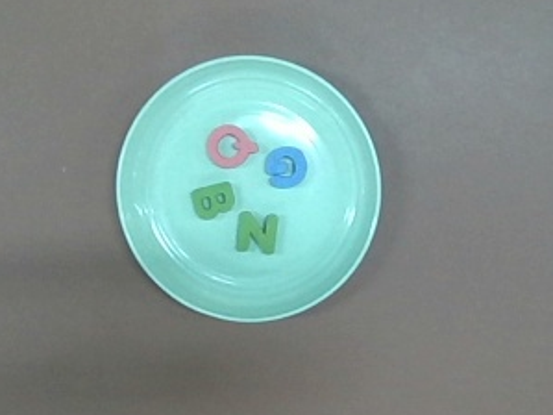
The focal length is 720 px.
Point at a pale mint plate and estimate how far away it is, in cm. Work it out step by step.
Location: (248, 188)
Edges: (248, 56), (248, 321)
Size in the image = 321 - 56 = 265 px
Physical size ≈ 19.8 cm
Distance = focal length · physical size / size in the image = 720 · 19.8 / 265 = 53.8 cm
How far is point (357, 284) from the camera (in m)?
0.571
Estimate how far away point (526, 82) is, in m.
0.542
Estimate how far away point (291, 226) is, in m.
0.560
